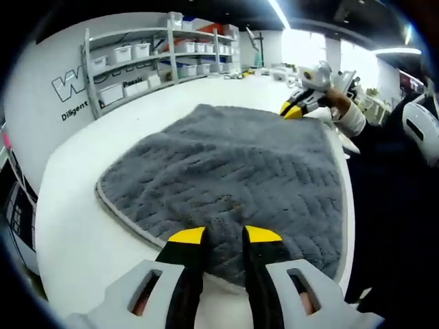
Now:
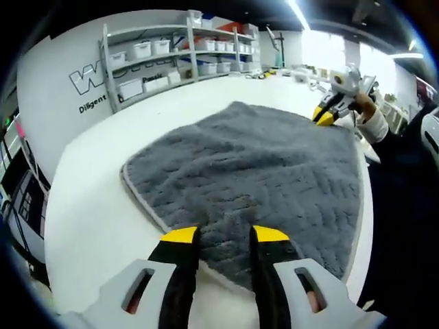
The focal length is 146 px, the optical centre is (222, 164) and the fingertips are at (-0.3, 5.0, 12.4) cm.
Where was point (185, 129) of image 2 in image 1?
[154, 137]
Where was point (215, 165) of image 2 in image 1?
[189, 168]
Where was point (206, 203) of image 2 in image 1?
[190, 209]
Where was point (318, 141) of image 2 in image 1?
[289, 134]
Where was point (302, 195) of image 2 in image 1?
[283, 188]
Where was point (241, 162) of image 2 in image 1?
[216, 161]
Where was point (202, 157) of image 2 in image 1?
[174, 163]
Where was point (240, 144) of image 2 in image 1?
[211, 144]
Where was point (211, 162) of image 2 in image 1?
[185, 166]
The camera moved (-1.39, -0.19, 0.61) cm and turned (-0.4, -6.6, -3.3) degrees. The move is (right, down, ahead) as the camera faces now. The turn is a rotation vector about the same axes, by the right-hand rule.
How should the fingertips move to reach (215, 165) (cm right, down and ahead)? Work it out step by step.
In image 1: (189, 168)
Lens distortion: small
Corrected for the turn = (189, 168) rotated by (0.4, 6.6, 3.3) degrees = (206, 166)
Parallax in x = 206 - 215 = -9 px, too small to triangulate
Estimated depth ≈ 18.0 cm
Right of the camera = (x - centre x) · depth / focal length = (215 - 222) · 18.0 / 146 = -0.9 cm
Down from the camera = (y - centre y) · depth / focal length = (165 - 164) · 18.0 / 146 = 0.1 cm
Offset = (right, down, depth) - fingertips = (-0.9, 0.1, 18.0) - (-0.3, 5.0, 12.4) = (-0.6, -4.9, 5.6) cm
Between the fingers? no
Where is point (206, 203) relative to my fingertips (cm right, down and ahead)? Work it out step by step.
In image 1: (190, 209)
Lens distortion: too large to triangulate
Estimated depth ≈ 14.2 cm
Right of the camera = (x - centre x) · depth / focal length = (206 - 222) · 14.2 / 146 = -1.6 cm
Down from the camera = (y - centre y) · depth / focal length = (203 - 164) · 14.2 / 146 = 3.8 cm
Offset = (right, down, depth) - fingertips = (-1.6, 3.8, 14.2) - (-0.3, 5.0, 12.4) = (-1.3, -1.2, 1.8) cm
Between the fingers? no
